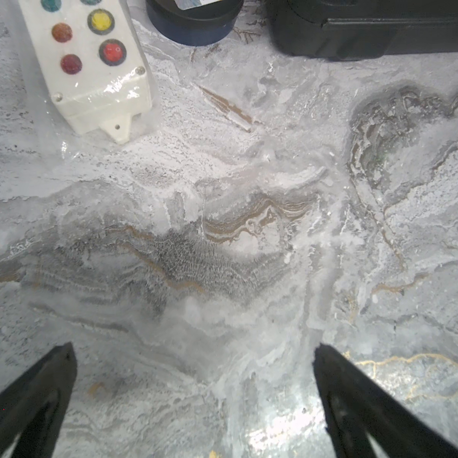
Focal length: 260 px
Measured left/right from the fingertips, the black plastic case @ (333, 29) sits 9.6 cm right.
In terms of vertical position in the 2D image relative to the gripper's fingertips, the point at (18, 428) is further down.
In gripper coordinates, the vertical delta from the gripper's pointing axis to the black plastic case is 11.6 cm up.
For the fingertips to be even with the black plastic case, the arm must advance 14.9 cm.
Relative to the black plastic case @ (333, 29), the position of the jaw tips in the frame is lower.
